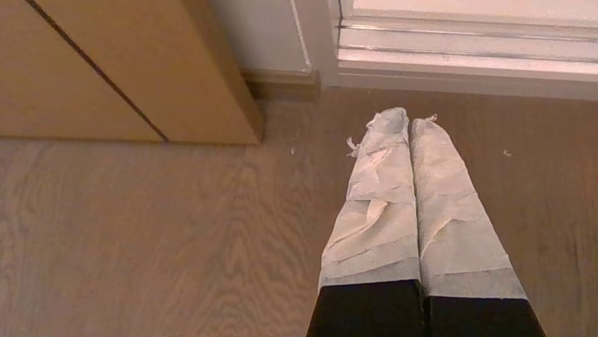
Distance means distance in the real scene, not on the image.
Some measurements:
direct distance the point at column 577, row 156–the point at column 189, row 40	62.1 cm
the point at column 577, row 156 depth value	71.0 cm
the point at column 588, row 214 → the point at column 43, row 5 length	76.8 cm
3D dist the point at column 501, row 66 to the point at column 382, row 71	19.7 cm
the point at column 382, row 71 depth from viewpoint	77.0 cm
